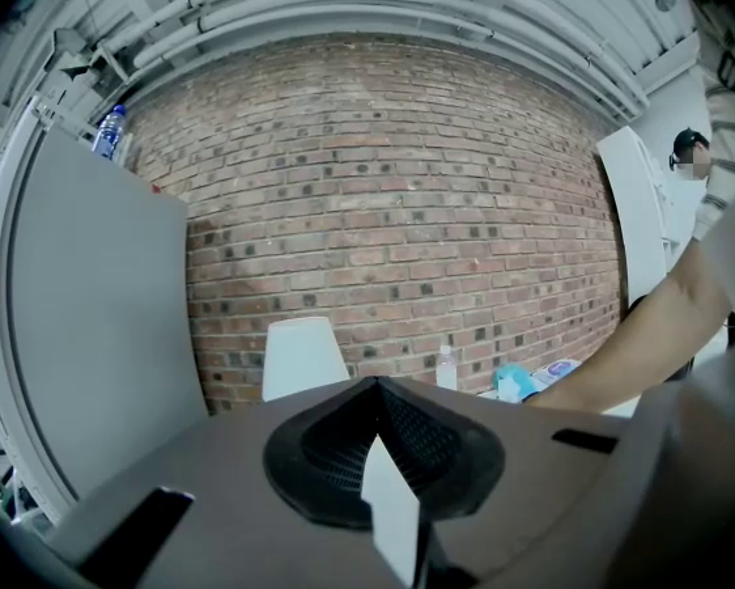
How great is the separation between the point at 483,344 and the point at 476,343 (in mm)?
29

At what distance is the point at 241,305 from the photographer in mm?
576

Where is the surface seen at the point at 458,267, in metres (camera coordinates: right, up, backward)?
(0.298, 0.085, -0.607)

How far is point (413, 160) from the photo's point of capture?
580 millimetres

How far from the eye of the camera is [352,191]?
577mm

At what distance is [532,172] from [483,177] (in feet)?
0.990

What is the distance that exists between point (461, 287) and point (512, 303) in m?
0.226

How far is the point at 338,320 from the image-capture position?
59.4 centimetres

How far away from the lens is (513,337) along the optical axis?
2.069ft

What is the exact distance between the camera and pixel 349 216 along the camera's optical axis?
58.0 centimetres

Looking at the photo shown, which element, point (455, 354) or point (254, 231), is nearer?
point (254, 231)

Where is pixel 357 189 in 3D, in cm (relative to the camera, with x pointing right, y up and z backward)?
(-3.3, 33.5, -57.7)

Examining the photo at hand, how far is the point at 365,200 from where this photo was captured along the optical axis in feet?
1.904

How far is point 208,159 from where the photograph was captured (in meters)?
0.538

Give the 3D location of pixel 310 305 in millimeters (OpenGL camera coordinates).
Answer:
(-172, -35, -588)

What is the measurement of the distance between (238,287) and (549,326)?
46.31 inches

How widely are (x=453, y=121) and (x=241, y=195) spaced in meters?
0.850

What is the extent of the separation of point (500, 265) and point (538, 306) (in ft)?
0.835

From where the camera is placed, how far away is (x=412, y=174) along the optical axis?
58.3 centimetres
